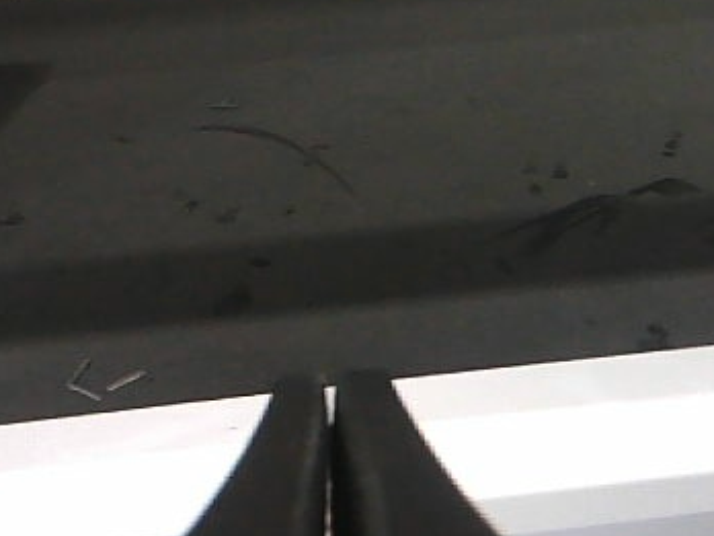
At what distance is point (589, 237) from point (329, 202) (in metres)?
0.141

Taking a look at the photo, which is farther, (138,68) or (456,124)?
(138,68)

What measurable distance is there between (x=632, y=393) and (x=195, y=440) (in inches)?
6.42

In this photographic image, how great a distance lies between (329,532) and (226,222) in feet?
1.458

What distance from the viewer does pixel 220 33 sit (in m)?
0.846

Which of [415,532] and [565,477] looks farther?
[565,477]

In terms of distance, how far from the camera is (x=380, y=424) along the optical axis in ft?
0.335

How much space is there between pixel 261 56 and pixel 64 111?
0.554ft

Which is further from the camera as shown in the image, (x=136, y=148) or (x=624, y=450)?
(x=136, y=148)

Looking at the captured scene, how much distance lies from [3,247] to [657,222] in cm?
33.6

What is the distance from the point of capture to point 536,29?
80.6 centimetres

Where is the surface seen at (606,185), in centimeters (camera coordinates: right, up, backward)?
(13.6, 4.5, -55.1)

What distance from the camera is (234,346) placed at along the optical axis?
0.435 meters

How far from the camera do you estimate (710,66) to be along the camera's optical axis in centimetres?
70.3

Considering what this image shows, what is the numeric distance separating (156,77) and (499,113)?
273 mm

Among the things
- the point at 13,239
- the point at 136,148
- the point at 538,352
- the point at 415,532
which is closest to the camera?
the point at 415,532

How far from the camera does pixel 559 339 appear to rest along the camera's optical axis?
0.431 meters

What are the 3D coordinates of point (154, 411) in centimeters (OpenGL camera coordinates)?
(-7.7, -5.4, -38.3)

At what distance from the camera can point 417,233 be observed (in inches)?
20.19

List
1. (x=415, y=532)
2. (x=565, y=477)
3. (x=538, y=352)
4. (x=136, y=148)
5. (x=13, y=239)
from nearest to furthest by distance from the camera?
(x=415, y=532) < (x=565, y=477) < (x=538, y=352) < (x=13, y=239) < (x=136, y=148)

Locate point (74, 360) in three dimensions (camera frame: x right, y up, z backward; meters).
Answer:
(-0.120, -0.039, -0.430)

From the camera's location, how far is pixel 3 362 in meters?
0.431

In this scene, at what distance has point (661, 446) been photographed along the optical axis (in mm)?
366
